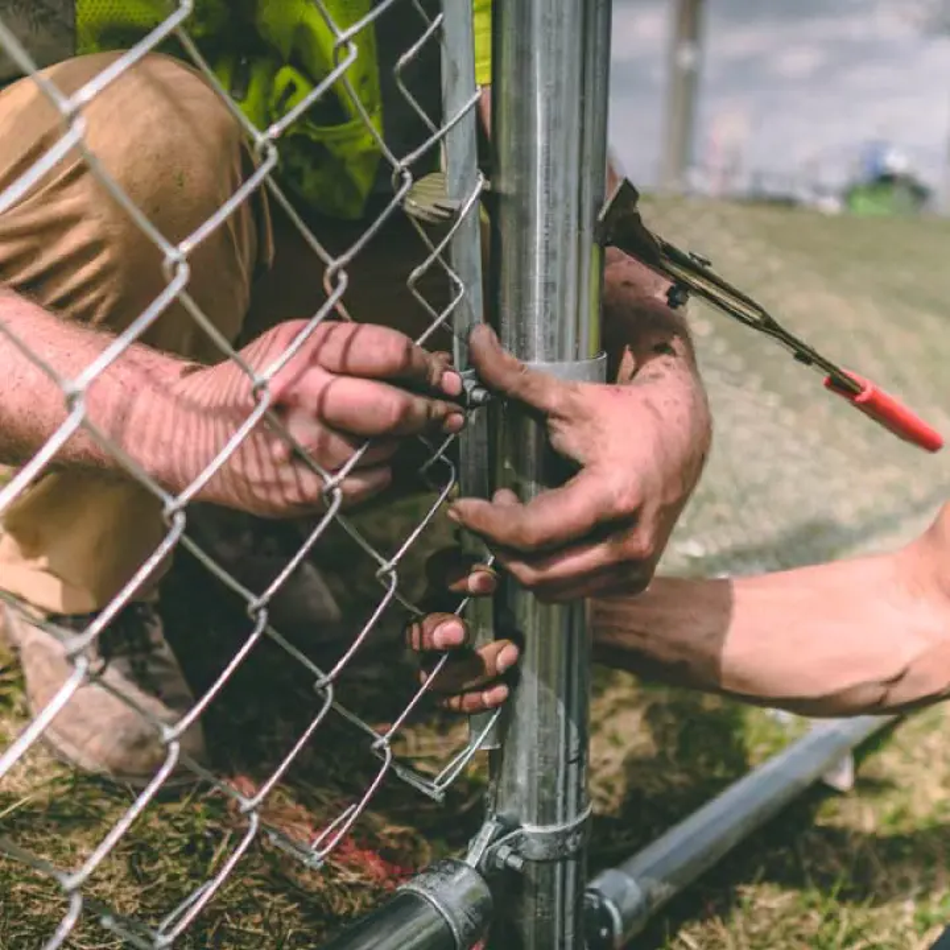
(1) Please tell me the depth of the metal tension band @ x=540, y=843 as seen from the camera.
A. 40 cm
B. 24 cm
C. 66 cm
D. 109 cm
Solution: D
